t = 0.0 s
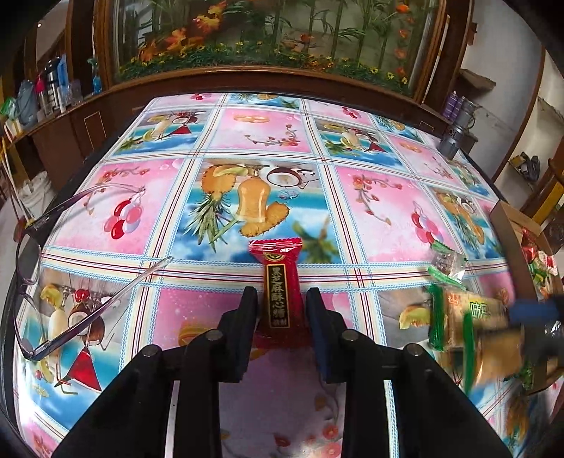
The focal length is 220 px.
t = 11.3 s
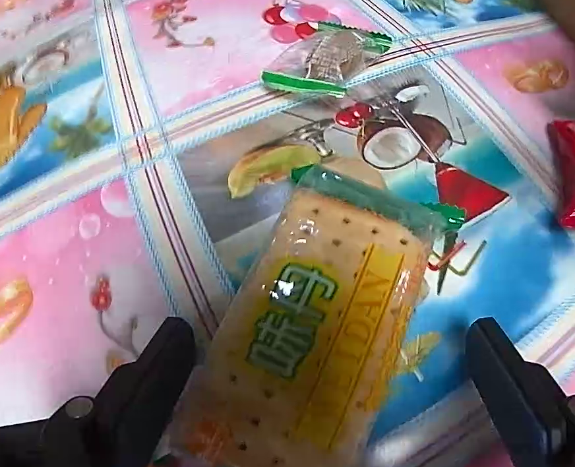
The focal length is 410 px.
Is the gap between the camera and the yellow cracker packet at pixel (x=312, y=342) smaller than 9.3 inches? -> yes
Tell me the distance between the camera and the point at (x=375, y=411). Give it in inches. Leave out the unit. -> 3.8
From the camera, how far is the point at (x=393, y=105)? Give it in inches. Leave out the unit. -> 6.6
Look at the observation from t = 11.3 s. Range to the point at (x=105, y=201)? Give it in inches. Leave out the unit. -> 5.9
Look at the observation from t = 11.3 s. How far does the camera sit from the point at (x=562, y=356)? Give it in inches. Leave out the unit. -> 4.4
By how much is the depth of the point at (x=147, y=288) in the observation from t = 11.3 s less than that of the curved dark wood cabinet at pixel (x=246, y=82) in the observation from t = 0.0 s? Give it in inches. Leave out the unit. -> 27.7
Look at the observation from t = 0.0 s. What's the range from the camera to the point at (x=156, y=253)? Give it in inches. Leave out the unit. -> 5.5
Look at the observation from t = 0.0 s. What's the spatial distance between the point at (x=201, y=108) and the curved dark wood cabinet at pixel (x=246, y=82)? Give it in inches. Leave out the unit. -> 29.8
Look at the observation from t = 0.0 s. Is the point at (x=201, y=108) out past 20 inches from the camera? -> no
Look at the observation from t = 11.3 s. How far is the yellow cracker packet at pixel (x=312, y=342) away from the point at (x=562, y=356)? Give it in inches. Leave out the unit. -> 3.5
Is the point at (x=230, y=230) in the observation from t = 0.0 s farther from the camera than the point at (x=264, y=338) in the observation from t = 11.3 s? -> yes
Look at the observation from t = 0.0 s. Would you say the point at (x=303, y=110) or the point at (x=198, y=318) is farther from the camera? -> point at (x=303, y=110)
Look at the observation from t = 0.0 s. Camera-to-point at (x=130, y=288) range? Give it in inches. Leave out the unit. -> 4.7
